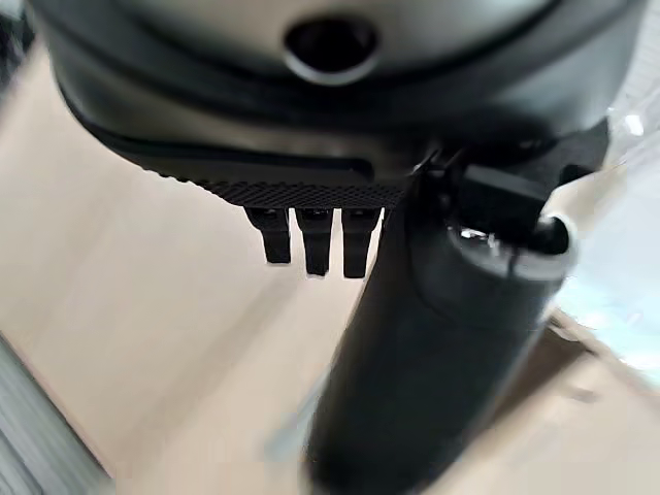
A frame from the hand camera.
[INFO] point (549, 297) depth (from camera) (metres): 0.065
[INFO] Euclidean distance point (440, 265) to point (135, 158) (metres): 0.066
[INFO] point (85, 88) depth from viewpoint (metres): 0.050
